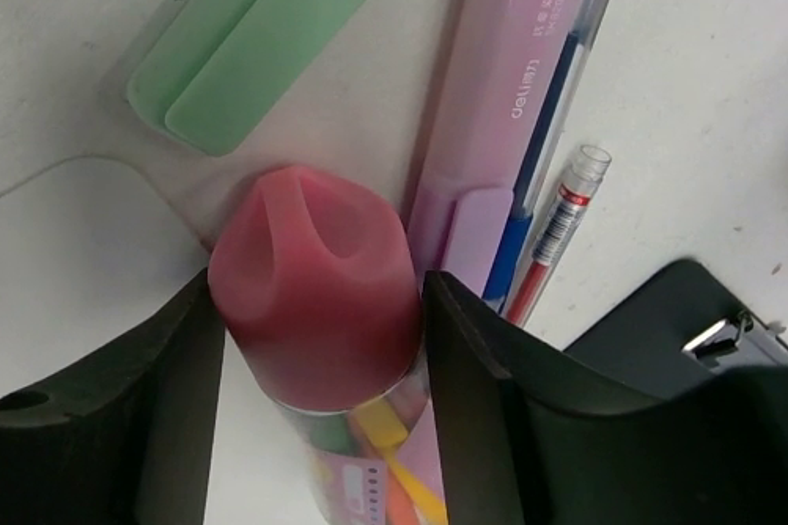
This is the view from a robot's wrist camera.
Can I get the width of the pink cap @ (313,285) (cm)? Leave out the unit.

4

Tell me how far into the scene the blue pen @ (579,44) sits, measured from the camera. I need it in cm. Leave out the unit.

14

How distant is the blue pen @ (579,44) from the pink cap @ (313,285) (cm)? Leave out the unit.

8

